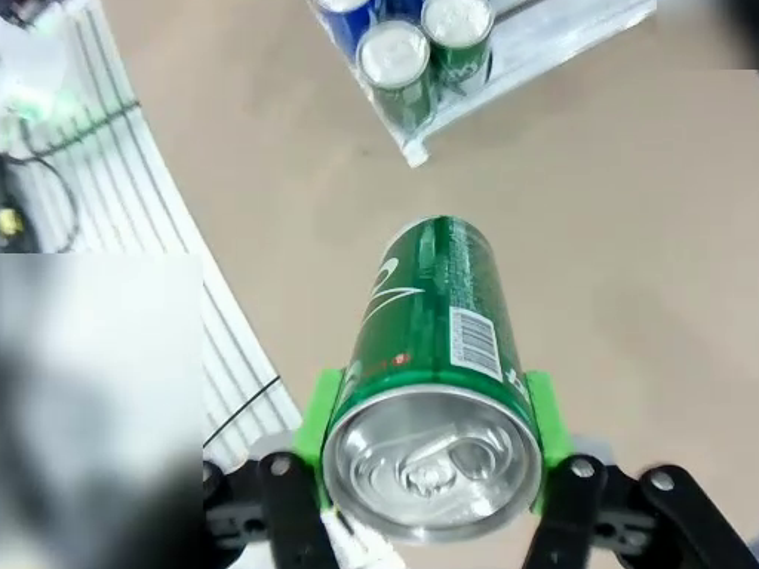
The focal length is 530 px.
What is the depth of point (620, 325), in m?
0.47
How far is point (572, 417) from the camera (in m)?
0.47
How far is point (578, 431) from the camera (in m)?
0.47
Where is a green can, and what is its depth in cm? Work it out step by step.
Position in the image: (393, 46)
Endpoints: (373, 90), (429, 58)
Size in pixels = √((429 - 373)² + (90 - 58)²) = 64 px
Actual size ≈ 4.6 cm
Distance from the camera = focal length · actual size / size in pixels = 530 · 4.6 / 64 = 38.1 cm
